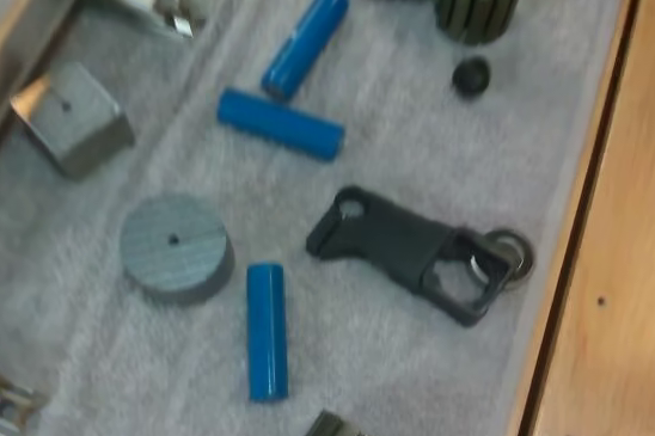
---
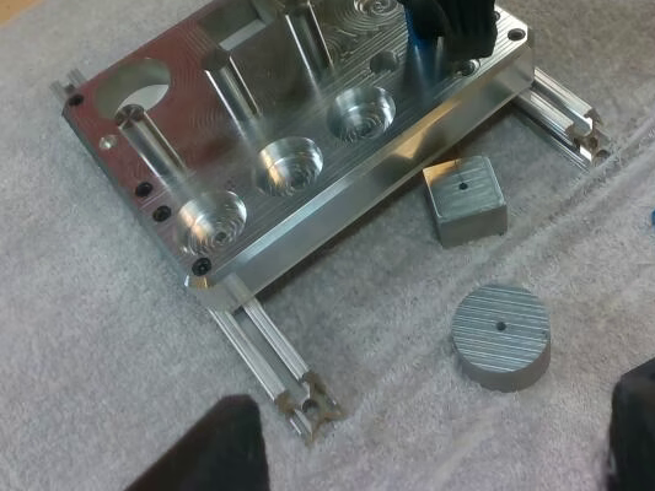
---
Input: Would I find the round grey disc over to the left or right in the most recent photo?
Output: right
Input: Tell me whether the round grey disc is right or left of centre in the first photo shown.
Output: left
